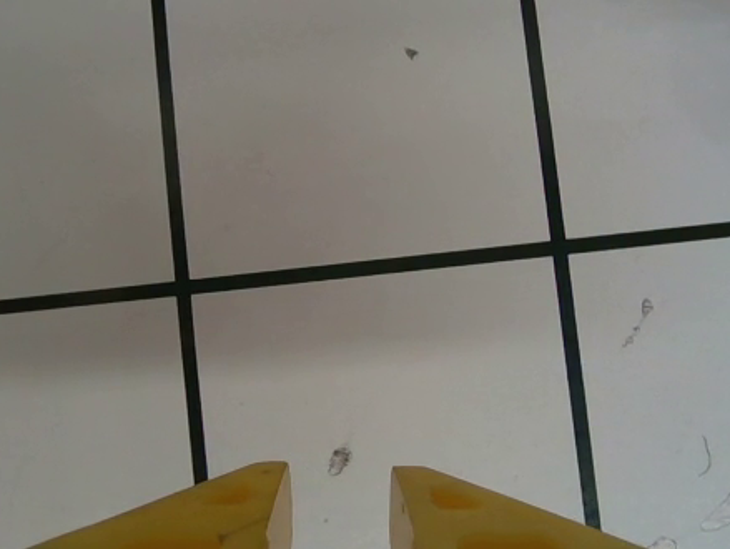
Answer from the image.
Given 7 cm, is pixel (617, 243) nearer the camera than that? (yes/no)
no
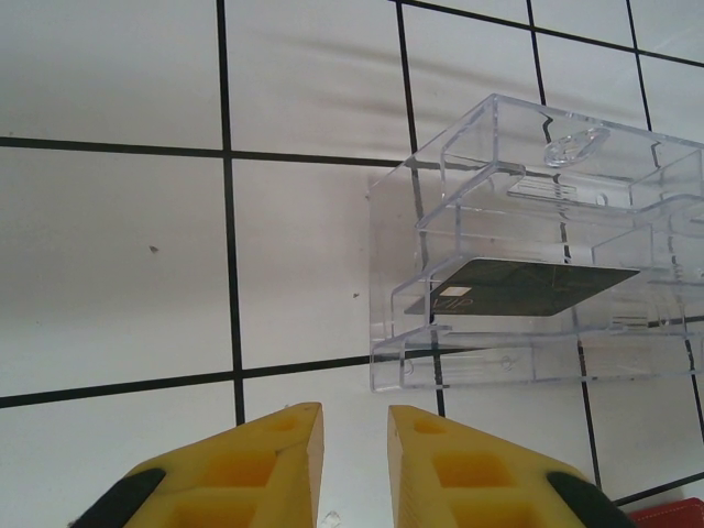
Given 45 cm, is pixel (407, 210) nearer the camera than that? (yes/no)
yes
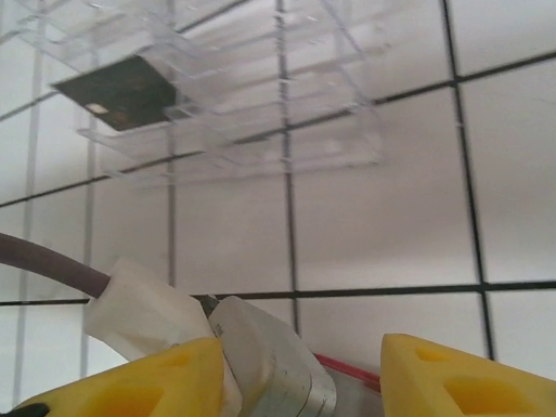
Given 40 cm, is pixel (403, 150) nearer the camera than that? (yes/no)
yes
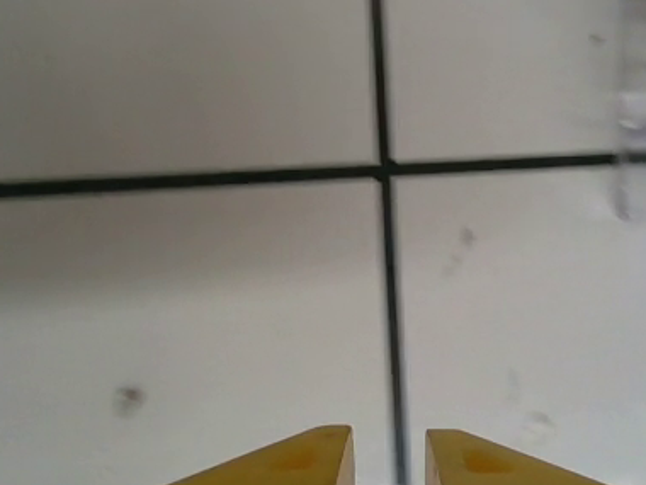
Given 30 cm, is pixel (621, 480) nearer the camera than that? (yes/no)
yes
